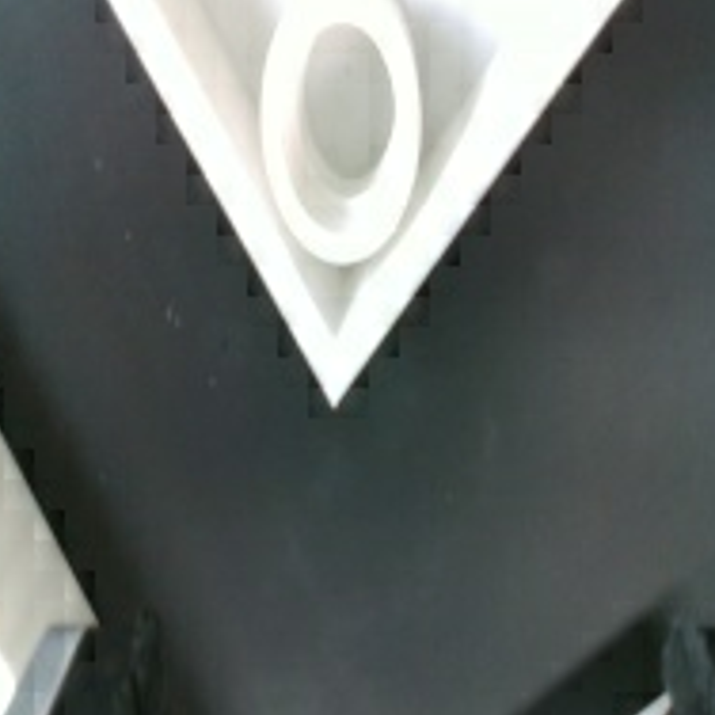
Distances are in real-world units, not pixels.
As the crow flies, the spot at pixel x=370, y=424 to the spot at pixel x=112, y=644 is 10 cm.
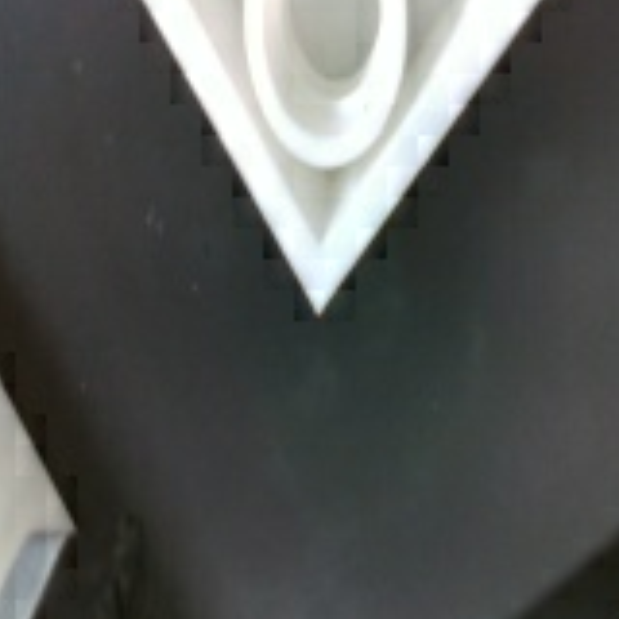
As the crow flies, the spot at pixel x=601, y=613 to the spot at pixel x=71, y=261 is 16 cm.
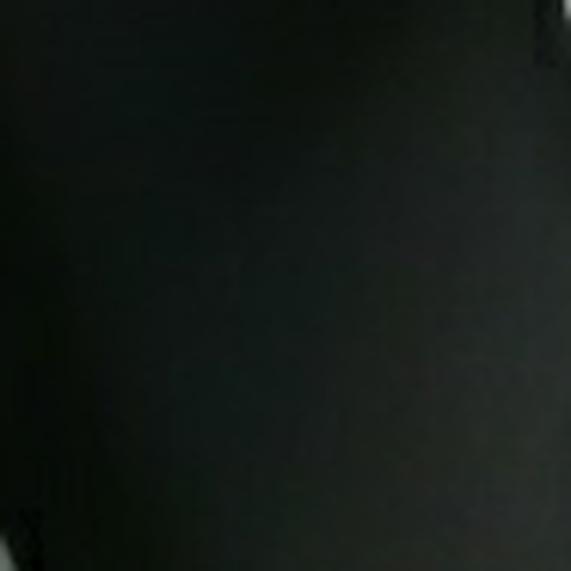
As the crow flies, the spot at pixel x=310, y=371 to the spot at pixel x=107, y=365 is 3 cm.
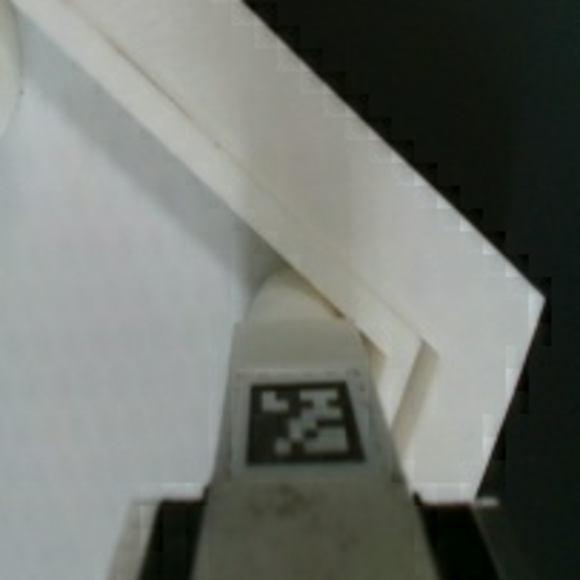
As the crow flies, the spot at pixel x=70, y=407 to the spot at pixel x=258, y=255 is 7 cm.
